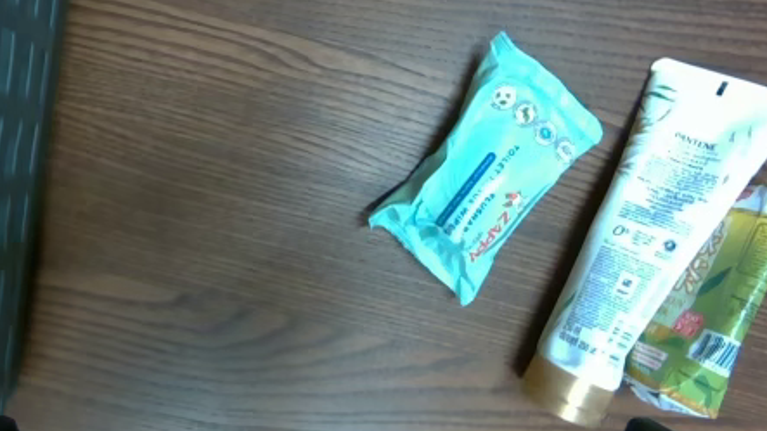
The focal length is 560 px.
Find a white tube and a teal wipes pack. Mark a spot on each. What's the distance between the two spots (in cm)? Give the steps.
White tube: pixel (714, 120), depth ≈ 30.8 cm
Teal wipes pack: pixel (525, 130), depth ≈ 30.4 cm
Offset across the image ≈ 10.7 cm
Depth offset = 30.8 − 30.4 = 0.4 cm
Total distance = √(offset across the image² + depth offset²) = √(10.7² + 0.4²) = 10.7 cm
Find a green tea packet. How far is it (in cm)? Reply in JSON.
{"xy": [683, 355], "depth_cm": 30.3}
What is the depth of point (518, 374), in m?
0.358
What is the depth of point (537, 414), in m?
0.362
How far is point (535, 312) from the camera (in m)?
0.351
